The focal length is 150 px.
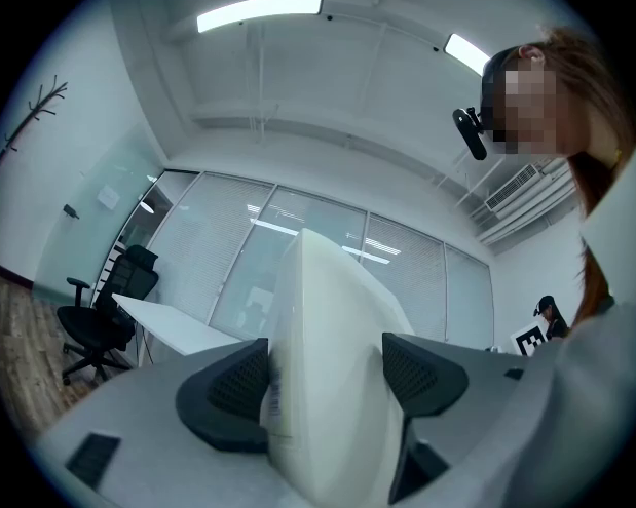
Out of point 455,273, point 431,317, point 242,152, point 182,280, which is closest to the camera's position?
point 182,280

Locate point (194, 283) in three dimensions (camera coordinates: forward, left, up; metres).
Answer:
(1.121, 1.059, -0.250)

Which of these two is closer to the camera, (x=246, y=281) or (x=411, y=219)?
(x=246, y=281)

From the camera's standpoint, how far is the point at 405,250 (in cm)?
147.7

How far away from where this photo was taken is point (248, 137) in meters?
1.964

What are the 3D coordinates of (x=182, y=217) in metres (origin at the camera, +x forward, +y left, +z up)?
(1.351, 1.461, 0.405)

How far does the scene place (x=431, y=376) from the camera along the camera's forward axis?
46 millimetres

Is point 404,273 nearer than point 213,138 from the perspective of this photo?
Yes

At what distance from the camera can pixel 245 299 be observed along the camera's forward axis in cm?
113.6

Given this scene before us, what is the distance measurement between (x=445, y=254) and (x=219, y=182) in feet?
9.307

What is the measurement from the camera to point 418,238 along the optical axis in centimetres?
157.1

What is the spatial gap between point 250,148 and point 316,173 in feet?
3.542

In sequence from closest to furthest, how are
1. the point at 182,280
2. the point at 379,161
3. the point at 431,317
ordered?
the point at 182,280 < the point at 431,317 < the point at 379,161

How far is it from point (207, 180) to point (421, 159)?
2798 mm

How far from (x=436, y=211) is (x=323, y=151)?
1.781 m

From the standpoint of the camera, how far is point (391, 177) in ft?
6.259

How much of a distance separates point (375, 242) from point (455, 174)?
175.0 cm

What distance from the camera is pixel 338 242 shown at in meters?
1.423

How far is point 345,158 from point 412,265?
1635 mm

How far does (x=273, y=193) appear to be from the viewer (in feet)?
5.178

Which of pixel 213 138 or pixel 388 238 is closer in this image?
pixel 388 238

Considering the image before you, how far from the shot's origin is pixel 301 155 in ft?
6.088

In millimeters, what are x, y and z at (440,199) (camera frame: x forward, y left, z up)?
(1910, -1848, 843)
